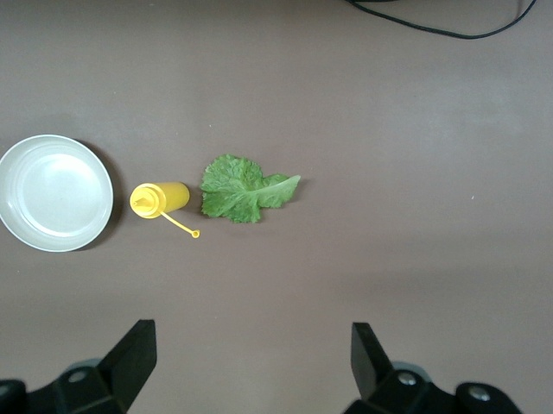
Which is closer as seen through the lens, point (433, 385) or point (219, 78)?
point (433, 385)

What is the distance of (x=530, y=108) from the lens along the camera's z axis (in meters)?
0.577

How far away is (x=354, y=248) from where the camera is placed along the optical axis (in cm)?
60.0

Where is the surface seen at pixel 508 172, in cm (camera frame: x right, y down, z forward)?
(40.9, -6.3, 58.9)

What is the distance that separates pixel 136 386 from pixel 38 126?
0.603 meters

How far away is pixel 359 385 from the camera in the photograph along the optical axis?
133mm

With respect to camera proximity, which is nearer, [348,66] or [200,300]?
[348,66]

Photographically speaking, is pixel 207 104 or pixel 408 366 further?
pixel 408 366

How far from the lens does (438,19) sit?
559 millimetres

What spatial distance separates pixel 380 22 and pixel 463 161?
0.279 meters

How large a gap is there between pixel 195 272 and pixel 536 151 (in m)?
0.642

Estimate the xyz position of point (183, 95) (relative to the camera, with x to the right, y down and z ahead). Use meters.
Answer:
(-0.162, -0.193, 0.566)

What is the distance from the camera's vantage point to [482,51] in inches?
22.28

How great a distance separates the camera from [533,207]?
59.7 centimetres

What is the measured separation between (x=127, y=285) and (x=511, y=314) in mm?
711

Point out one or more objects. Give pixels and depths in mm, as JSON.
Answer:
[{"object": "yellow squeeze bottle", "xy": [160, 199], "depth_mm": 444}, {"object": "lettuce leaf", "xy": [245, 189], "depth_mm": 564}]

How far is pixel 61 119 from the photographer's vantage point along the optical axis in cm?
56.7

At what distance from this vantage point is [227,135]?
0.576 meters
